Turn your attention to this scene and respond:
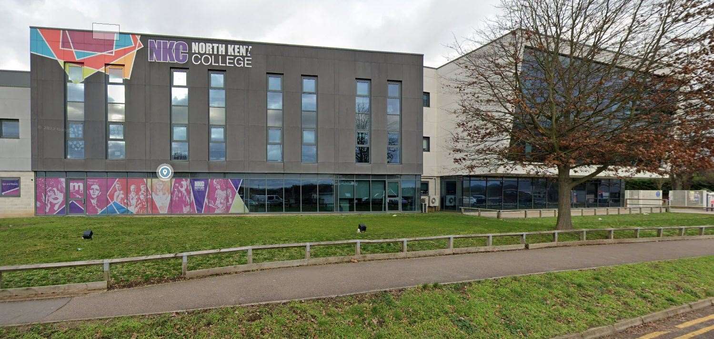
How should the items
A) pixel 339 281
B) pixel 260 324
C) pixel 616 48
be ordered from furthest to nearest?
pixel 616 48 → pixel 339 281 → pixel 260 324

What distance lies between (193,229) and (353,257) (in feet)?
31.3

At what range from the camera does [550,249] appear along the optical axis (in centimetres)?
1111

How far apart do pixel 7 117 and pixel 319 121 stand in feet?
64.3

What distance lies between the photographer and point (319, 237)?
41.1ft

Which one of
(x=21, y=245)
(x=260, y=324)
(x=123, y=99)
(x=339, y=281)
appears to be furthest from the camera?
(x=123, y=99)

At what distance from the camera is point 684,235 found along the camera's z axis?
48.8 feet

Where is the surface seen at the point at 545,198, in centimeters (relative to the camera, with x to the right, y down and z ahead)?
(1688, 262, 3000)

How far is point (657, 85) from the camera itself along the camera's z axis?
1243cm

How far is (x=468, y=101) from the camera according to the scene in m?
23.5

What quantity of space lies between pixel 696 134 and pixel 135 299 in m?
17.2

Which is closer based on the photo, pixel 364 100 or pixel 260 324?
pixel 260 324

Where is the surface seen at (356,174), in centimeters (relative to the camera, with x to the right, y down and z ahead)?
(-7, 41, 2483)

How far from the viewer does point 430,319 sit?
5.76 meters

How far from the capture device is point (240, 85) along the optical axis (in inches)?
912

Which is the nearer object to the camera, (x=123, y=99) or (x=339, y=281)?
(x=339, y=281)

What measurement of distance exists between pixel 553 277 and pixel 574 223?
13.9 m

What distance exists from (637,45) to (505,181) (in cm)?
1649

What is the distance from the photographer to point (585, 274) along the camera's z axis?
320 inches

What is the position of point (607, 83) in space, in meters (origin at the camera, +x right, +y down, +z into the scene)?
(11.81, -4.07, 15.80)

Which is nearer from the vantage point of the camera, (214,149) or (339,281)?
(339,281)

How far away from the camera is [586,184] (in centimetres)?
3158

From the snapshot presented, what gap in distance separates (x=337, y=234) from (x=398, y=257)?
170 inches
